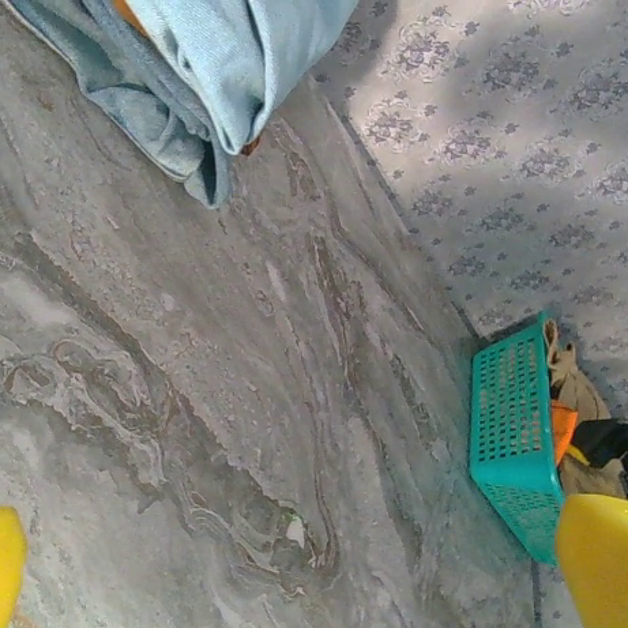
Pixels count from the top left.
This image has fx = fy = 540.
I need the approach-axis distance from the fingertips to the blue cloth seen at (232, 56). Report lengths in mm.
The forward distance from the fingertips along the approach axis to the blue cloth is 232 mm.
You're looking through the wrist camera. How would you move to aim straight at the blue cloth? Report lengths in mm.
Centering the claw on the blue cloth means moving it 27 mm to the left and 80 mm up.
